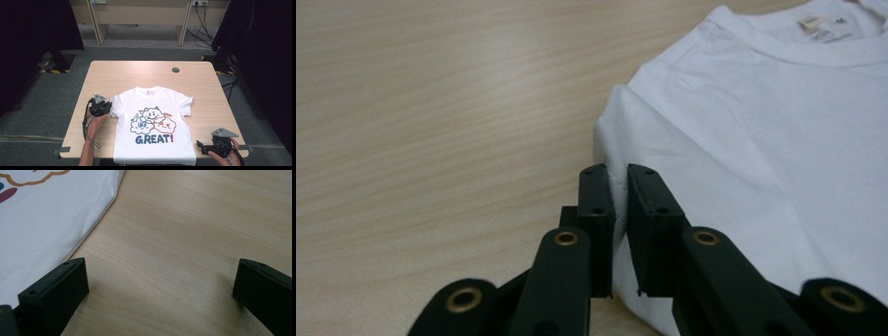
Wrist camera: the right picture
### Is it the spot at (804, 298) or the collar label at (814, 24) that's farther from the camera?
the collar label at (814, 24)

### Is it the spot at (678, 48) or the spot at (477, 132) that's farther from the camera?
the spot at (678, 48)

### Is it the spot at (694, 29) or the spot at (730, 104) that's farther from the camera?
the spot at (694, 29)

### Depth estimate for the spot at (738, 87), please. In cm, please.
18.2 cm

